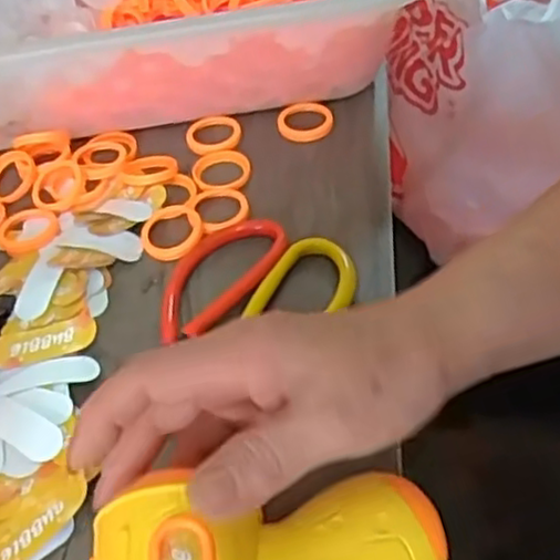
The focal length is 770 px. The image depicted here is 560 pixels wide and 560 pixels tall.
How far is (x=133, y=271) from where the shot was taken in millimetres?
409

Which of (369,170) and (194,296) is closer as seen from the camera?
(194,296)

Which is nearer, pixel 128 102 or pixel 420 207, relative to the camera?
pixel 128 102

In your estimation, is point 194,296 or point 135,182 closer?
point 194,296

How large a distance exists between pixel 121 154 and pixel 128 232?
0.232ft

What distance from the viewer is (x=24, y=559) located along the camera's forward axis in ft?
0.989

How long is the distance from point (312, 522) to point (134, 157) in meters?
0.272

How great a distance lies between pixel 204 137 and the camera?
47.9 cm

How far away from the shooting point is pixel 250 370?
257 mm

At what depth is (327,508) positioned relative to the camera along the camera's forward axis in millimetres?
275

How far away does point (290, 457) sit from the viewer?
0.244 m

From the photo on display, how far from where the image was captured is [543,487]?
1.471ft

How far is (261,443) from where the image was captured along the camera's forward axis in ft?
0.805

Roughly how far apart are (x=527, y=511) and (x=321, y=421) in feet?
0.777

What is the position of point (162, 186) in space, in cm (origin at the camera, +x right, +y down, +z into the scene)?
(-6.8, -5.4, 43.7)

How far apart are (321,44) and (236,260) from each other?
14.2 centimetres

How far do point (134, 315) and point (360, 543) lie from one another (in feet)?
0.578

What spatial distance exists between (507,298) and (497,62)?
1.085 ft

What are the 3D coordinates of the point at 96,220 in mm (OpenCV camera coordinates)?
(-103, -33, 426)

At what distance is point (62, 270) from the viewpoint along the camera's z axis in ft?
1.305

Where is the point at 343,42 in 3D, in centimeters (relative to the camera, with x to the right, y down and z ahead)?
(3.8, -14.2, 45.1)

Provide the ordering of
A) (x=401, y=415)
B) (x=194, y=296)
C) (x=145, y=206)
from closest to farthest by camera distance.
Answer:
(x=401, y=415) < (x=194, y=296) < (x=145, y=206)

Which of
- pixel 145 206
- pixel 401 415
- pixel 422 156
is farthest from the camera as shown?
pixel 422 156
